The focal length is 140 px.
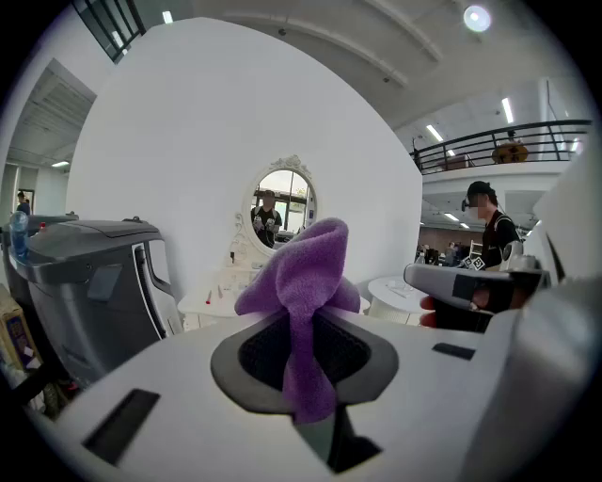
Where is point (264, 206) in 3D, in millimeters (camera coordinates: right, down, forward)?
(-234, -216, 902)

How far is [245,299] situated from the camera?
0.321ft

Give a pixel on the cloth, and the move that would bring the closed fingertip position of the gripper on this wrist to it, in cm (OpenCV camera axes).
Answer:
(306, 281), offset (-0.4, -2.5, -1.7)

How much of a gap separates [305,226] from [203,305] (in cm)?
77.5

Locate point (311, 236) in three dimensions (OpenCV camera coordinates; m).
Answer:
(0.009, -0.002, 0.106)

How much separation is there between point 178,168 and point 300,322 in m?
1.068

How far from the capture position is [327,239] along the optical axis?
0.095 m

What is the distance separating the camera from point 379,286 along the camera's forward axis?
1.010 metres

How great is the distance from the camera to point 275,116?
793 millimetres

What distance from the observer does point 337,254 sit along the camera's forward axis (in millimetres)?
94

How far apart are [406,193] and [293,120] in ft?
4.573

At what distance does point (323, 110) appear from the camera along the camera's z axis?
899 millimetres

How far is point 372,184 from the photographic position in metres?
1.146

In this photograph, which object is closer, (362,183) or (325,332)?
(325,332)

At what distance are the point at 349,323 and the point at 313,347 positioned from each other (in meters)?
0.038

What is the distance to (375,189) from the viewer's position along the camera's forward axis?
3.823ft

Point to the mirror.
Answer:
(283, 205)

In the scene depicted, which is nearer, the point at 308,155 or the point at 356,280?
the point at 308,155
